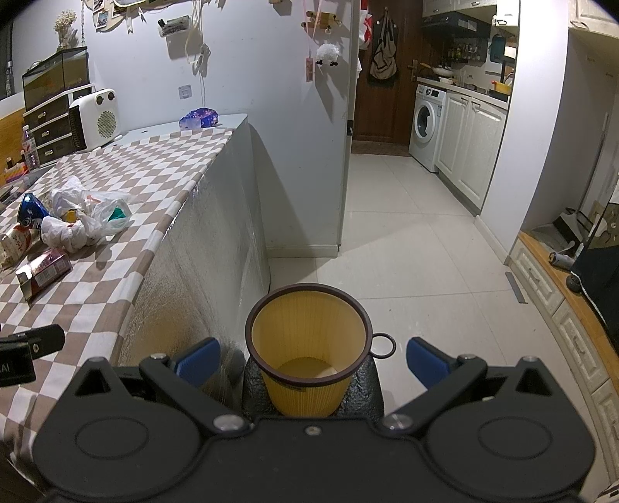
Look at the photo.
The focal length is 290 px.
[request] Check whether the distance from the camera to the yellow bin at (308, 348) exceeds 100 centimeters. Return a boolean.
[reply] False
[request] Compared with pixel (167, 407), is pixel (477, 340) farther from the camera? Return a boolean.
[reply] True
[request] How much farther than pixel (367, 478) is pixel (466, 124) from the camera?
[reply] Roughly 173.4 centimeters.
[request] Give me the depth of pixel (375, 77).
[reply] Roughly 256.5 centimeters.
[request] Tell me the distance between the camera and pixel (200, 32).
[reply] Roughly 76.1 centimeters.
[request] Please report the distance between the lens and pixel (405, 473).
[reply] Roughly 4.0 centimeters.
